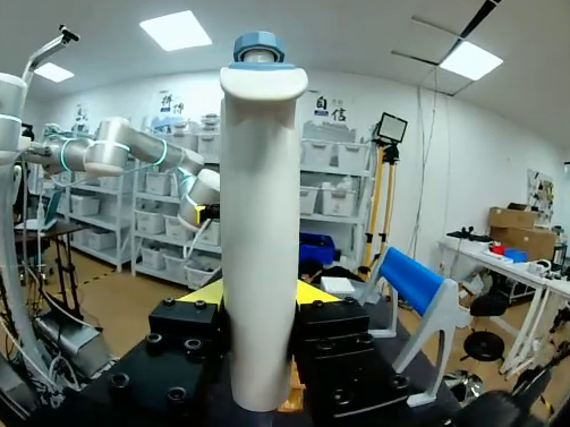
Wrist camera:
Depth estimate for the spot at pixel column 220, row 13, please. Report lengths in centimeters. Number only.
147.4
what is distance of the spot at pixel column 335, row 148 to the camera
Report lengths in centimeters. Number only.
207.8
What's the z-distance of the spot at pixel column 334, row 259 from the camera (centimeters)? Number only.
216.6
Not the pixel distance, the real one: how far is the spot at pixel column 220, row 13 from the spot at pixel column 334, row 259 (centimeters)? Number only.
247.6
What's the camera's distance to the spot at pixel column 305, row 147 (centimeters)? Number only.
208.3
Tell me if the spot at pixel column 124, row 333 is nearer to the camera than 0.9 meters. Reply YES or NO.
NO
